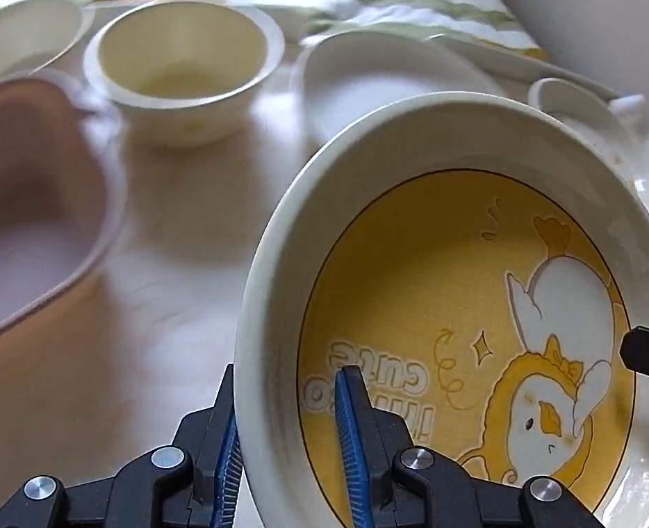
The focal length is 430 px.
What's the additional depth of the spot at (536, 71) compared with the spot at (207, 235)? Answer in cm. 11.6 centimetres.
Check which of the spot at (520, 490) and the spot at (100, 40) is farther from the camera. The spot at (100, 40).
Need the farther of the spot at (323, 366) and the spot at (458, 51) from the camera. The spot at (458, 51).
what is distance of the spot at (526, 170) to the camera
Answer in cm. 16.2 centimetres.
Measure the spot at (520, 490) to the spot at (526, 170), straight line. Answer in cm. 13.1 centimetres.
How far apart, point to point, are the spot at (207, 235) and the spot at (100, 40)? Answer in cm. 14.3 centimetres.
